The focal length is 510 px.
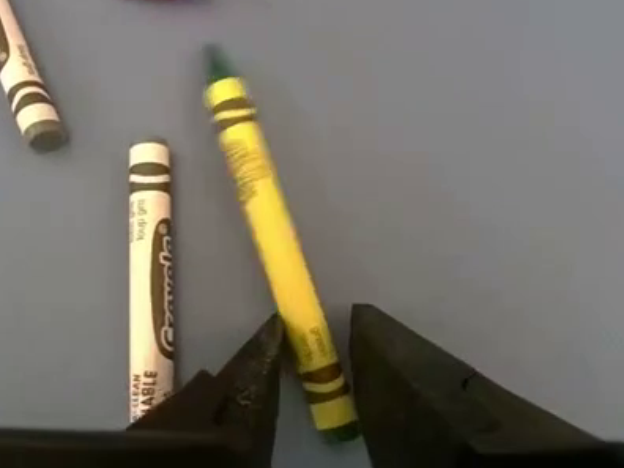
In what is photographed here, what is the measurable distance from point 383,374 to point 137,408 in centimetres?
4.4

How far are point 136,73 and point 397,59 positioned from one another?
0.193 ft

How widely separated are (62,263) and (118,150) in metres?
0.027

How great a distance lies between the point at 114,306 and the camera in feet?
0.325

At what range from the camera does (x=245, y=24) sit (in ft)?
0.379

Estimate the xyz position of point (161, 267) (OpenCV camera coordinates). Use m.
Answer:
(-0.029, 0.006, 0.095)

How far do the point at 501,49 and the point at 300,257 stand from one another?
6.9cm

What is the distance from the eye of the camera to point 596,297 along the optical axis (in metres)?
0.111

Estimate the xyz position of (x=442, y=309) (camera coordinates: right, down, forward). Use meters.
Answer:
(0.026, 0.015, 0.107)

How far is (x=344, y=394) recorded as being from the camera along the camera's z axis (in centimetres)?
9.7

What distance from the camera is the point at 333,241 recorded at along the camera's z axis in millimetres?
107

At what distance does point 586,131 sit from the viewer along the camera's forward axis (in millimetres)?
119

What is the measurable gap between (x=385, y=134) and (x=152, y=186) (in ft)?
0.168

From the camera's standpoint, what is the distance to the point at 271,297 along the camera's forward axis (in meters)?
0.103

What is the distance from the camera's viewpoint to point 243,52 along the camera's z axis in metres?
0.114

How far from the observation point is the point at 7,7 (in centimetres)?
10.4

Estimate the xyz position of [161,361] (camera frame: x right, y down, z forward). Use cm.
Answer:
(-2.8, 2.3, 9.1)
